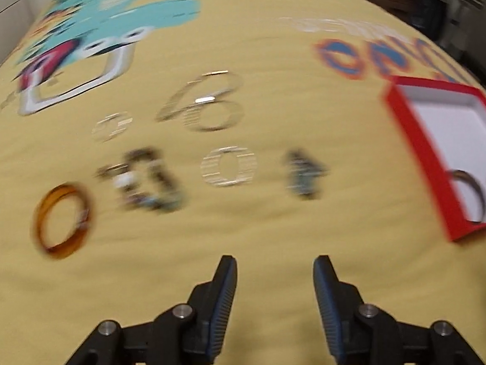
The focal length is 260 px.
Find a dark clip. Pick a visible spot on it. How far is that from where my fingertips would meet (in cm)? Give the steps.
Where the fingertips would meet: pixel (275, 262), depth: about 13.1 cm
Dark clip: pixel (302, 173), depth: about 23.2 cm
Ahead = object depth - fingertip depth = 23.2 - 13.1 = 10.1 cm
Right of the fingertips: about 2.5 cm
Down from the fingertips: about -5.5 cm
Straight-line distance = sqrt(ahead^2 + right^2 + down^2) = sqrt(10.1^2 + 2.5^2 + (-5.5)^2) = 11.8 cm
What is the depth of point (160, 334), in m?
0.06
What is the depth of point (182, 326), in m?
0.07
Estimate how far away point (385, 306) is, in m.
0.17
